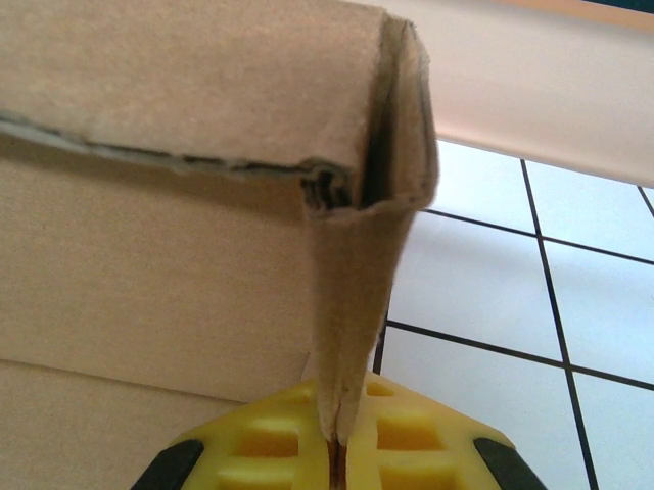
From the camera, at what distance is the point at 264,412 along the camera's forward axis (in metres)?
0.072

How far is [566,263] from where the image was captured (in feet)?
0.867

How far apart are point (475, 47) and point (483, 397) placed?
0.905 ft

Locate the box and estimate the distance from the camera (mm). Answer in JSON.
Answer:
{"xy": [358, 296], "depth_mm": 51}

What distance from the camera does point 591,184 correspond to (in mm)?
332

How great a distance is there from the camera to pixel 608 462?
0.592 ft

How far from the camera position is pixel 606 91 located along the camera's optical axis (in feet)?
1.081

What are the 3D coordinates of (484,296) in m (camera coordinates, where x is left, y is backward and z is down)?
(-0.093, -0.237, 0.028)

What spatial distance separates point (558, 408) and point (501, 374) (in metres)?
0.030

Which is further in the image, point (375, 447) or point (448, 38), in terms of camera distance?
point (448, 38)

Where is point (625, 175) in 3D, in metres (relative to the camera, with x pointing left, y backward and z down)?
(-0.276, -0.369, -0.069)

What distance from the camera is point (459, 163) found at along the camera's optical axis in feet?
1.077

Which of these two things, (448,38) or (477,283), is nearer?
(477,283)

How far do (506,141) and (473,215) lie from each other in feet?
0.422

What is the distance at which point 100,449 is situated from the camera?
0.539 ft

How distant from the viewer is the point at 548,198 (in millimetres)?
311

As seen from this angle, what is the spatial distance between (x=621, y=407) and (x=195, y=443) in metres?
0.222

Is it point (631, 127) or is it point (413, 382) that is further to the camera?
point (631, 127)
